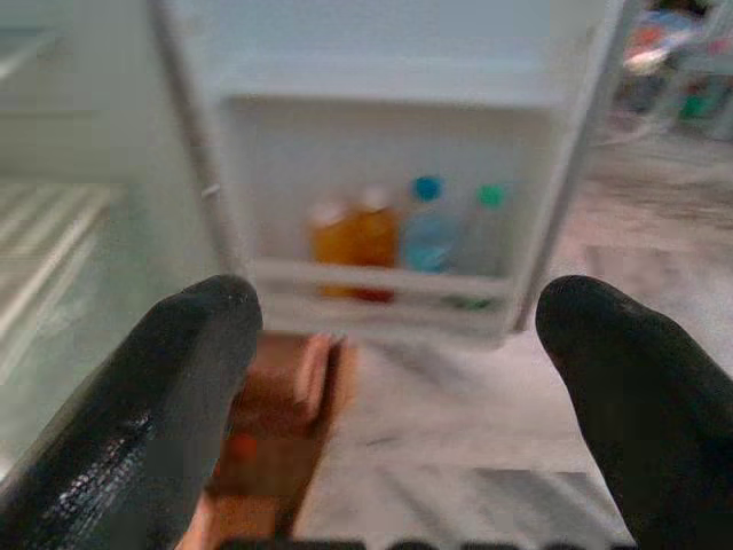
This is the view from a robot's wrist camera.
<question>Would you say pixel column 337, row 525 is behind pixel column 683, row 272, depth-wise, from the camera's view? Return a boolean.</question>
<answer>False</answer>
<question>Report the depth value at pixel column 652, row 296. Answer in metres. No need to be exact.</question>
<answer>1.05 m</answer>
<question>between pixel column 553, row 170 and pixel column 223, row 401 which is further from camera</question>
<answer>Pixel column 553, row 170</answer>
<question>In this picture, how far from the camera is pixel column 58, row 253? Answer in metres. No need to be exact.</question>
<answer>0.46 m</answer>
